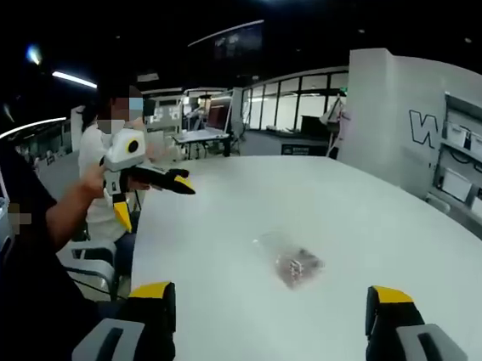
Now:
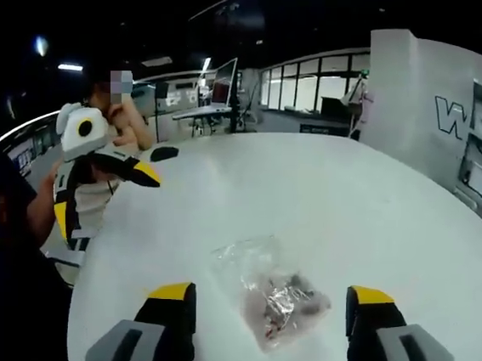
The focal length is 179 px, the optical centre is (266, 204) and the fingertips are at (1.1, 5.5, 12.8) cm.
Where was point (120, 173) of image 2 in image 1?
[159, 184]
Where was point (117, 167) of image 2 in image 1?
[157, 179]
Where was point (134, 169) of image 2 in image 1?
[175, 181]
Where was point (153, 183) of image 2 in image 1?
[190, 192]
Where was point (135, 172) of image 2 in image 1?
[175, 183]
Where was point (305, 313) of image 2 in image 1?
[312, 269]
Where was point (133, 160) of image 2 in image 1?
[174, 173]
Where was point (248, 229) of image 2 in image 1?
[265, 229]
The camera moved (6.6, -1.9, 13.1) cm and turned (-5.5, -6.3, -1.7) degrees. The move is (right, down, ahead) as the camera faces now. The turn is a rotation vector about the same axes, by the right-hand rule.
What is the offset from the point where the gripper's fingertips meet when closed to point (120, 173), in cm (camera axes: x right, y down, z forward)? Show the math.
Match in image 1: (159, 184)
Lens distortion: too large to triangulate
Depth by eye ≈ 19.9 cm
Right of the camera ≈ -21.9 cm
Down from the camera ≈ -4.7 cm
From the fingertips = (right, down, depth) - fingertips = (-21.9, -4.7, 19.9) - (1.1, 5.5, 12.8) = (-23.0, -10.2, 7.1) cm
Between the fingers? no
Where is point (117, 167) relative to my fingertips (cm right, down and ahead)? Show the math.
Match in image 1: (157, 179)
Lens distortion: too large to triangulate
Depth by eye ≈ 19.4 cm
Right of the camera ≈ -22.1 cm
Down from the camera ≈ -5.5 cm
From the fingertips = (right, down, depth) - fingertips = (-22.1, -5.5, 19.4) - (1.1, 5.5, 12.8) = (-23.2, -11.0, 6.6) cm
Between the fingers? no
